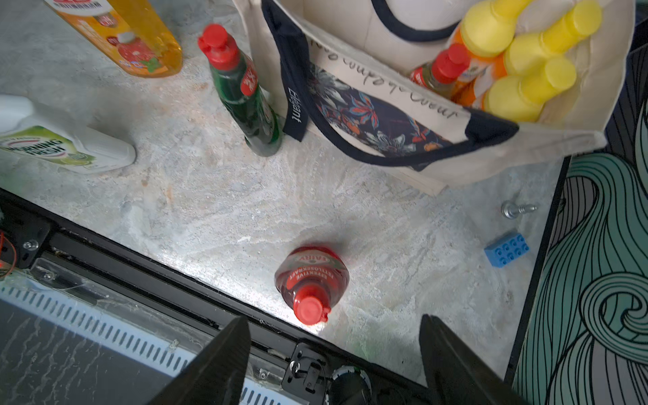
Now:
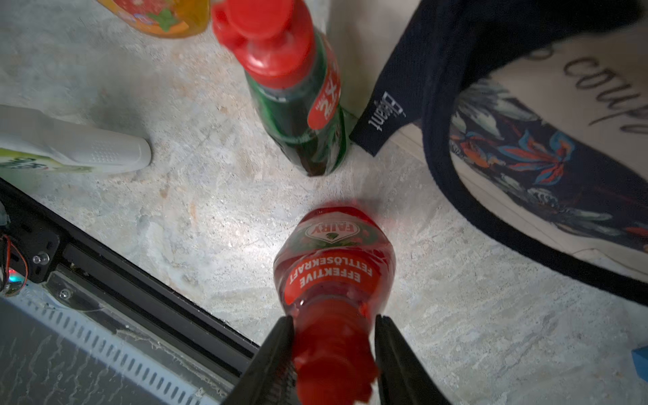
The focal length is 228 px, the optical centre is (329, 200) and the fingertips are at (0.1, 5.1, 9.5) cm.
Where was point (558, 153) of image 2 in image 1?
[368, 104]
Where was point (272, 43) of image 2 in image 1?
[220, 48]
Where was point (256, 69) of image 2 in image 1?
[215, 59]
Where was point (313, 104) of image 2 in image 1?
[242, 80]
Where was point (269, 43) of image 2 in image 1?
[219, 49]
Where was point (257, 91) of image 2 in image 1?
[215, 76]
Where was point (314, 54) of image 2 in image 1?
[239, 57]
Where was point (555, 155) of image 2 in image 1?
[368, 106]
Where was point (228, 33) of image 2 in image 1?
[203, 45]
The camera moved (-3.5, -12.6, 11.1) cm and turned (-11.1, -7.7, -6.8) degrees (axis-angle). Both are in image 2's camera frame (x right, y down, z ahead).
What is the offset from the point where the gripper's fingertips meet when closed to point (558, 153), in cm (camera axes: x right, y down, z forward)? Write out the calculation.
Same point in image 1: (368, 104)
Lens distortion: small
Corrected for the turn = (368, 104) rotated by (11.1, 7.7, 6.8) degrees = (423, 50)
Disparity in x = 423 - 558 = -135 px
Pixels from centre = 423 - 329 = 94 px
Depth = (focal length * move right - pixels from centre * move ahead) / disparity = (228 * (-3.5) - 94 * 11.1) / (-135) = (-798 - 1043.4) / (-135) = -1841.4 / (-135) = 13.6 cm
Right of the camera ≈ 13.7 cm
Down from the camera ≈ -2.6 cm
Offset = (right, down, depth) - fingertips = (13.7, -2.6, 13.6) - (0.1, 5.1, 9.5) = (13.6, -7.7, 4.1) cm
Is that point where the fingertips would close? no
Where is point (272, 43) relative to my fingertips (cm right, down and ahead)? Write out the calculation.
Same point in image 1: (220, 48)
Lens distortion: small, but non-square pixels can throw off triangulation
Depth by eye ≈ 7.7 cm
Right of the camera ≈ -2.0 cm
Down from the camera ≈ -5.0 cm
Offset = (right, down, depth) - fingertips = (-2.0, -5.0, 7.7) - (0.1, 5.1, 9.5) = (-2.1, -10.1, -1.8) cm
Is that point where the fingertips would close? no
